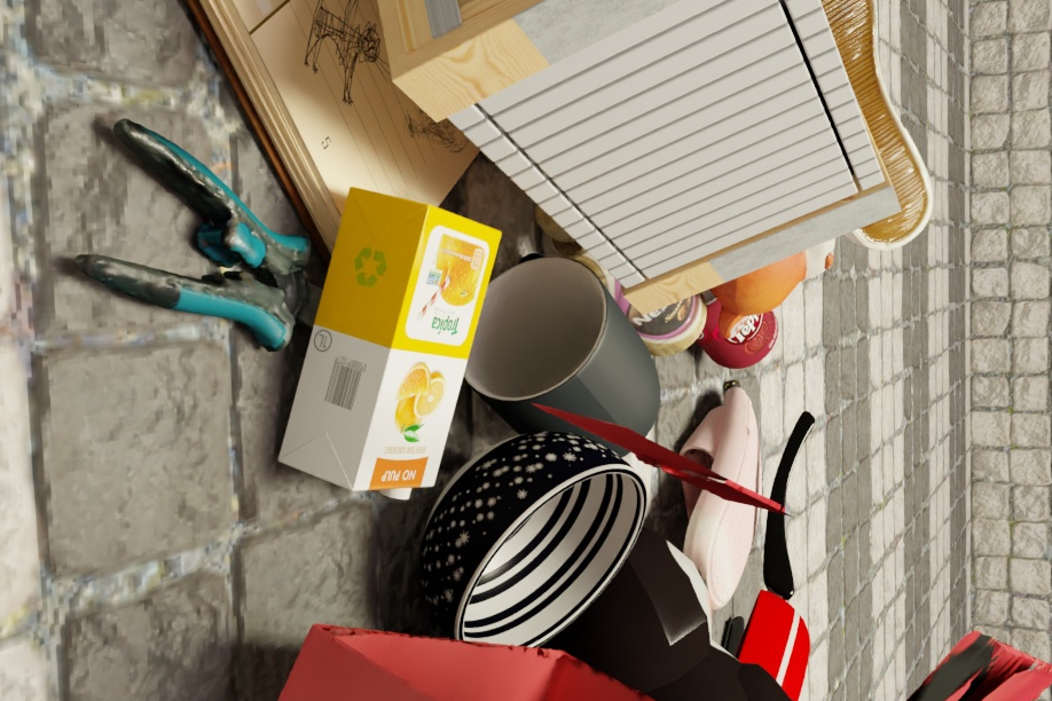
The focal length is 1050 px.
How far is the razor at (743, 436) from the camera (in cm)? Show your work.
Opposite edges: (739, 382), (739, 484)
True size across the view ≈ 9.1 cm
Size in the image = 484 - 382 = 102 px
Distance = focal length × true size / size in the image = 1050 × 9.1 / 102 = 93.7 cm
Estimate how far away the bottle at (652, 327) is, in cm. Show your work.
Opposite edges: (534, 217), (706, 313)
True size across the view ≈ 12.2 cm
Size in the image = √((706 - 534)² + (313 - 217)²) = 197 px
Distance = focal length × true size / size in the image = 1050 × 12.2 / 197 = 65.0 cm
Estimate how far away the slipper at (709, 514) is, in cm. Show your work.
Opposite edges: (724, 389), (724, 606)
True size across the view ≈ 16.9 cm
Size in the image = 606 - 389 = 217 px
Distance = focal length × true size / size in the image = 1050 × 16.9 / 217 = 81.8 cm
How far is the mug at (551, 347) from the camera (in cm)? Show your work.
Opposite edges: (465, 374), (658, 374)
True size across the view ≈ 10.5 cm
Size in the image = 658 - 465 = 193 px
Distance = focal length × true size / size in the image = 1050 × 10.5 / 193 = 57.1 cm
